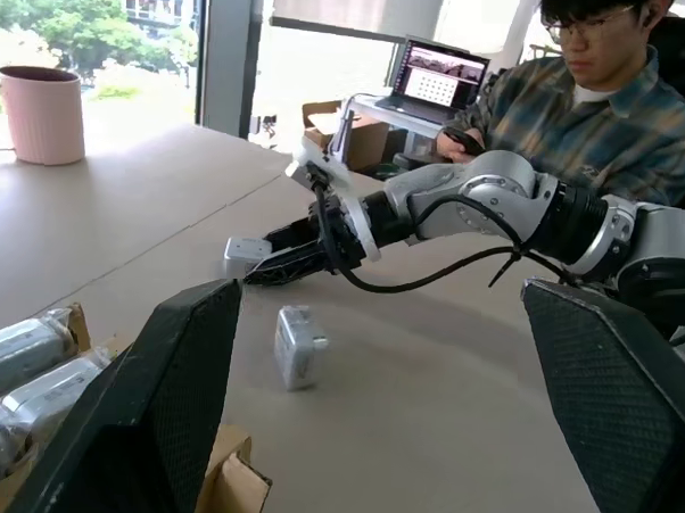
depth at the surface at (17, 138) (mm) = 484
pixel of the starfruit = Not visible
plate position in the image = No plate in view
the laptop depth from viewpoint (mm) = 1564
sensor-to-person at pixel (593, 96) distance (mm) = 902
